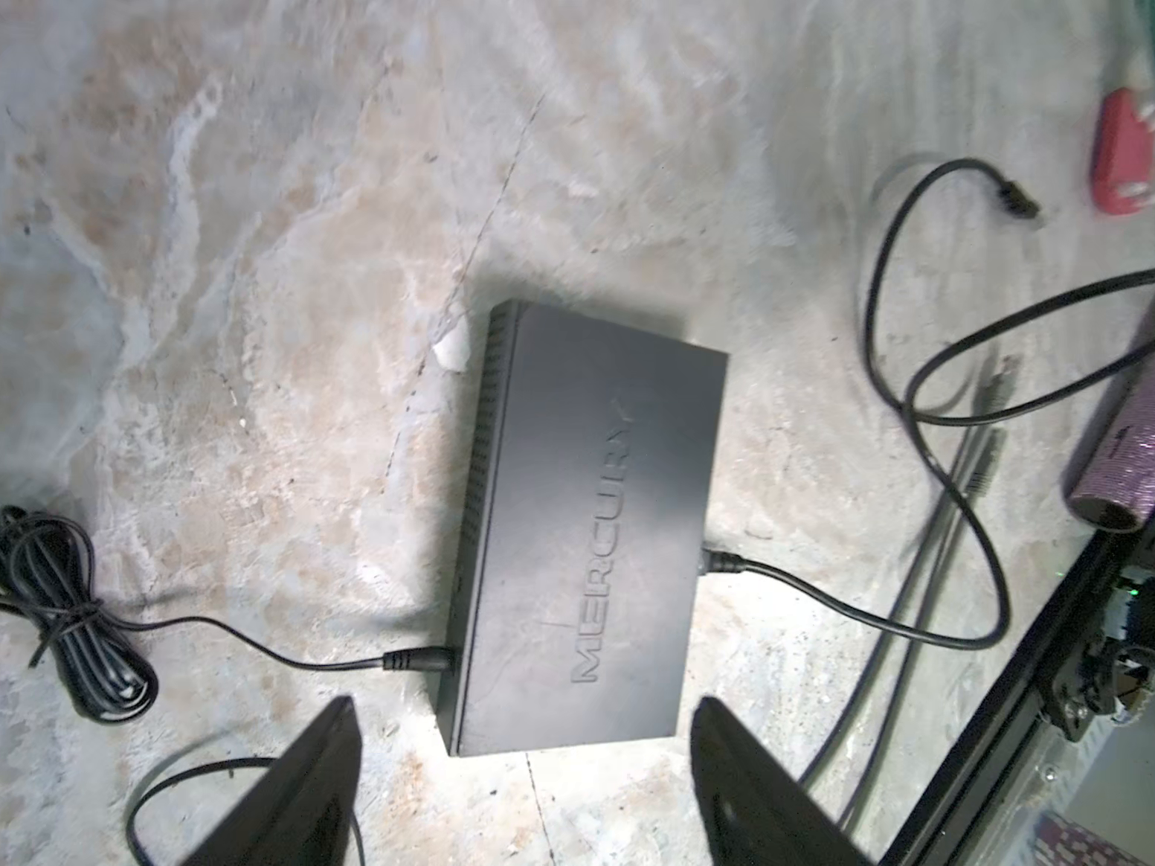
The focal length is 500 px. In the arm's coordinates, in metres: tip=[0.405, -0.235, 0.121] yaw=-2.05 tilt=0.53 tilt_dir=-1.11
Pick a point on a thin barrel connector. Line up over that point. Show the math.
Thin barrel connector: at (416, 661)
Going straight down, the gripper lands at: (425, 556)
Error right in the image ≈ -0.005 m
Error up in the image ≈ -0.033 m
Image right, in the arm's axes = (cos(yaw), sin(yaw)) = (cos(-2.05), sin(-2.05)) = (-0.461, -0.887)
Image up, in the arm's axes = (-sin(yaw), cos(yaw)) = (0.887, -0.461)
Move = error right × image right + error up × image up = -0.005 × (-0.461, -0.887) + (-0.033) × (0.887, -0.461) = (-0.027, 0.020) m
Target = tip + move = (0.405, -0.235) + (-0.027, 0.020) = (0.378, -0.215) m
Length of the move = √((-0.027)² + 0.020²) = 0.034 m
Already lined up (within 0.02 m)? 0.034 ≥ 0.02, so no
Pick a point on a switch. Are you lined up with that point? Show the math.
Switch: at (585, 529)
Going straight down, the gripper lands at: (425, 556)
Error right in the image ≈ 0.059 m
Error up in the image ≈ 0.010 m
Image right, in the arm's axes = (cos(yaw), sin(yaw)) = (cos(-2.05), sin(-2.05)) = (-0.461, -0.887)
Image up, in the arm's axes = (-sin(yaw), cos(yaw)) = (0.887, -0.461)
Move = error right × image right + error up × image up = 0.059 × (-0.461, -0.887) + 0.010 × (0.887, -0.461) = (-0.018, -0.057) m
Target = tip + move = (0.405, -0.235) + (-0.018, -0.057) = (0.387, -0.292) m
Length of the move = √((-0.018)² + (-0.057)²) = 0.060 m
Lined up (within 0.02 m)? 0.060 ≥ 0.02, so no
